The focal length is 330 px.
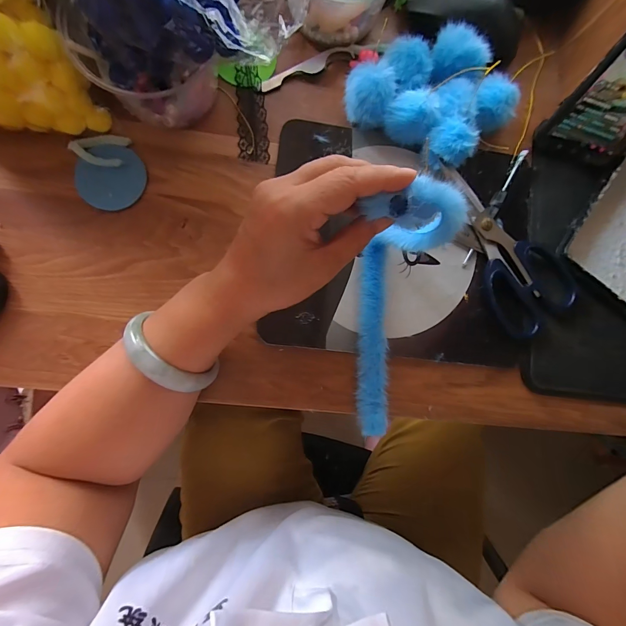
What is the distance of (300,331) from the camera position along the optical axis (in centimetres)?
29.0

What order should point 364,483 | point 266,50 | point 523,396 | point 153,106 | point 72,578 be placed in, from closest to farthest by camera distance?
point 72,578 < point 266,50 < point 153,106 < point 523,396 < point 364,483

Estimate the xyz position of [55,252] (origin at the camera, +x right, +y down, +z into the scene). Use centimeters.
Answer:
(-21.5, -5.1, 27.5)

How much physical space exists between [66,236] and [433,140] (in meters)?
0.33

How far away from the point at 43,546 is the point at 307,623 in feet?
0.52

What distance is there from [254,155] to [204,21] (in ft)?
0.34

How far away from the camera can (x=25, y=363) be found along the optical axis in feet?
0.89

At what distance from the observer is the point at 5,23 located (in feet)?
0.66

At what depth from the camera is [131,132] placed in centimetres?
28.7

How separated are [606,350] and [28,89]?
526 mm

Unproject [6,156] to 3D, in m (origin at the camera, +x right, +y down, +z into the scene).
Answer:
(-0.257, -0.131, 0.275)

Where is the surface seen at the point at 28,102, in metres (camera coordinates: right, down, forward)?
(-0.210, -0.156, 0.243)

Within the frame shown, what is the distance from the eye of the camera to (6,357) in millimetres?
271

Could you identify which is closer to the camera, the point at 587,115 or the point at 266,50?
the point at 266,50

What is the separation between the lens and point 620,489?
274 mm

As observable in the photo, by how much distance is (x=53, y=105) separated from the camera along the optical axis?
252 millimetres

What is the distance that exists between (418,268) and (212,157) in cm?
21.4

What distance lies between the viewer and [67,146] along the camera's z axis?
0.28 meters

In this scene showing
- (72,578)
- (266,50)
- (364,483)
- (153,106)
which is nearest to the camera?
(72,578)

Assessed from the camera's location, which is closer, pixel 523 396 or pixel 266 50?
pixel 266 50

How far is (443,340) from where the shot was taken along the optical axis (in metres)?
0.30

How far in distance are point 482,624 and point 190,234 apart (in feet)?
1.17

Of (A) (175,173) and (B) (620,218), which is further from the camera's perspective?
(B) (620,218)
